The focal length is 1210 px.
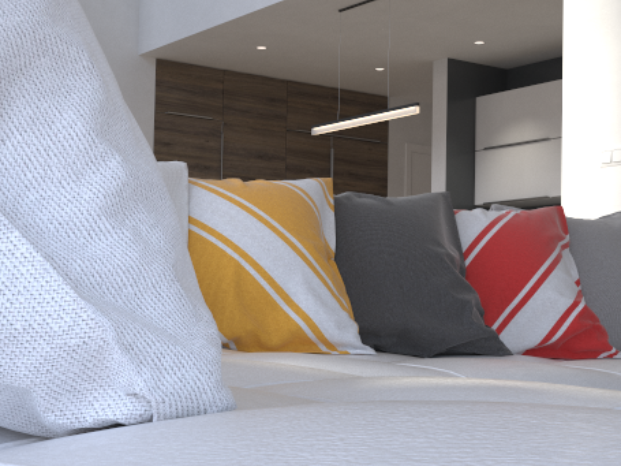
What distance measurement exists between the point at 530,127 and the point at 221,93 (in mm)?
2347

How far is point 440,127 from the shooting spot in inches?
349

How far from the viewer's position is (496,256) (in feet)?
9.66

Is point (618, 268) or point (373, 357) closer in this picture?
point (373, 357)

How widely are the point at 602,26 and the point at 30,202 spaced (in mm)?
5091

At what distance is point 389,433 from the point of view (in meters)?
0.41

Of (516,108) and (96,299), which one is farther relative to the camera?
(516,108)

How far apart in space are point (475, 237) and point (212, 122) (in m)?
6.41

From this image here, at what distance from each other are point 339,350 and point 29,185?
1929 mm

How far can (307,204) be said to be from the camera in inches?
104

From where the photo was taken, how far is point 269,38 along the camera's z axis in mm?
8351

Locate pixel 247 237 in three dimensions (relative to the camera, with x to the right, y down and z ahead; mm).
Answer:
(-130, 9, 2485)

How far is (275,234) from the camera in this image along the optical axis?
2.51 meters

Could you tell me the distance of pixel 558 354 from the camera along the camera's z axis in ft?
9.65

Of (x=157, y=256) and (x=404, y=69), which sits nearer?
(x=157, y=256)

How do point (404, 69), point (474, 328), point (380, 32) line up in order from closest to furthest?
point (474, 328), point (380, 32), point (404, 69)

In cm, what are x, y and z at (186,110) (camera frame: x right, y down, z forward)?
(-94, -92, 909)

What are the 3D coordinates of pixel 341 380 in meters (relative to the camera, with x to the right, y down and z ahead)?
(0.03, 0.13, 1.05)

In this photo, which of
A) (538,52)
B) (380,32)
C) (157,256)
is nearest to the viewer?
(157,256)

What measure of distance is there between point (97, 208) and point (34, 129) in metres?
0.05

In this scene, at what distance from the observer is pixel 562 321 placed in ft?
9.58

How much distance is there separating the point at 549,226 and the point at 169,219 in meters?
2.57

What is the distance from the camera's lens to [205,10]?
8131 millimetres
